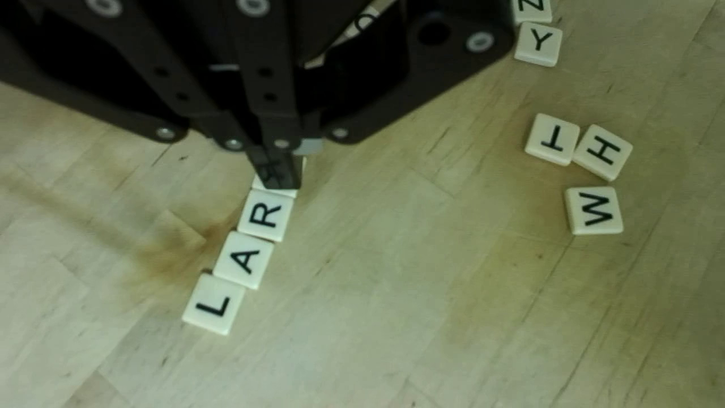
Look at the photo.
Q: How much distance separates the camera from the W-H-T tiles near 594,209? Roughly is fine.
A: 6 inches
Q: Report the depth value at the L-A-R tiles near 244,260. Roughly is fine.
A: 6 inches
